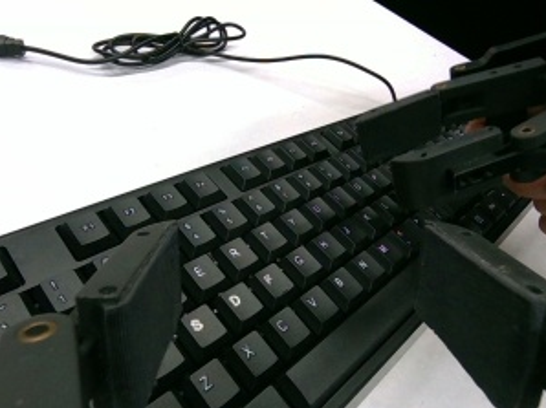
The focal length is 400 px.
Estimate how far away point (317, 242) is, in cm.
19.2
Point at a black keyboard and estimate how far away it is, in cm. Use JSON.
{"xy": [301, 236], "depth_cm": 19.3}
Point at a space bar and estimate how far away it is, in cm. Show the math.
Pixel: (308, 383)
Endpoints: (337, 329), (365, 358)
Size in pixels = sqrt((365 - 337)**2 + (358 - 329)**2) = 40 px
Actual size ~ 1.6 cm
Distance = focal length * actual size / size in pixels = 400 * 1.6 / 40 = 16.0 cm
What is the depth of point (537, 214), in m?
0.311
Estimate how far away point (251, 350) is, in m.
0.147
